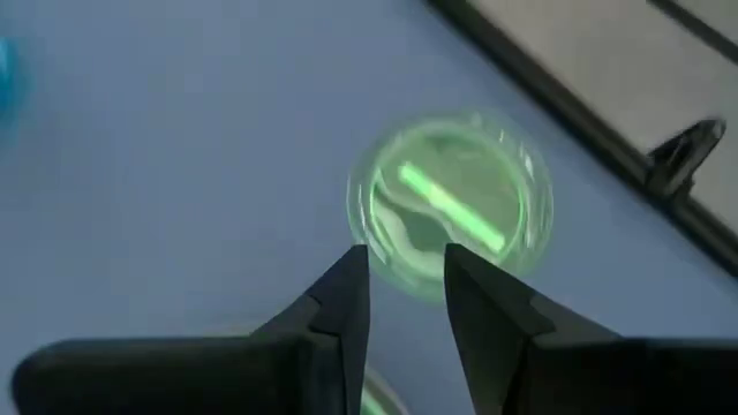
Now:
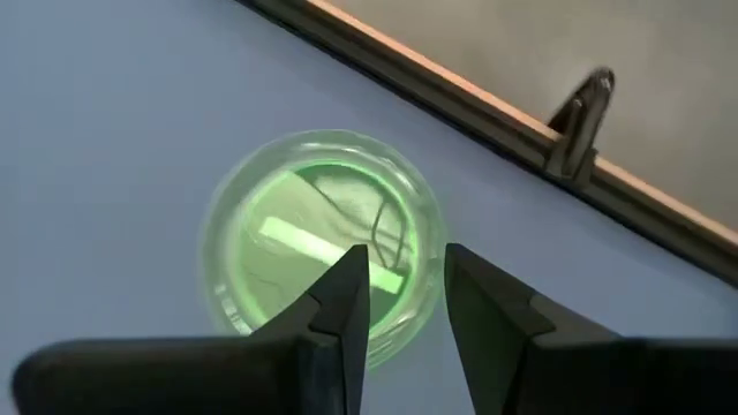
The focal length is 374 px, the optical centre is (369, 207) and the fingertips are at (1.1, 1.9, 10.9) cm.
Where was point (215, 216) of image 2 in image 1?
[367, 151]
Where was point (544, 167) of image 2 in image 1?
[646, 185]
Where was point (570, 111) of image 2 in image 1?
[675, 145]
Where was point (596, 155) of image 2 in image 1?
[692, 186]
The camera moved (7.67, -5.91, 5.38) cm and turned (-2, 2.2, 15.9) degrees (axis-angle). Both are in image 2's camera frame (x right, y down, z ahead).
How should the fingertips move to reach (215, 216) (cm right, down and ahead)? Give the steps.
Match in image 1: (367, 151)
Lens distortion: small
With the camera's turn undone = (367, 151) rotated by (2, -2.2, -15.9) degrees = (336, 142)
Shift in x = 336 − 215 = 121 px
Pixels from centre = 336 − 369 = -33 px
Depth = (focal length × move right − pixels from centre × move ahead) ÷ shift = (374 × 7.67 − (-33) × 5.38) ÷ 121 = (2868.58 − (-177.54)) ÷ 121 = 3046.12 ÷ 121 = 25.2 cm
Right of the camera = (x − centre x) × depth ÷ focal length = (215 − 369) × 25.2 ÷ 374 = -10.4 cm
Down from the camera = (y − centre y) × depth ÷ focal length = (216 − 207) × 25.2 ÷ 374 = 0.6 cm
From the fingertips = (right, down, depth) − fingertips = (-10.4, 0.6, 25.2) − (1.1, 1.9, 10.9) = (-11.5, -1.3, 14.3) cm
Would closing now pinch that exact spot? no
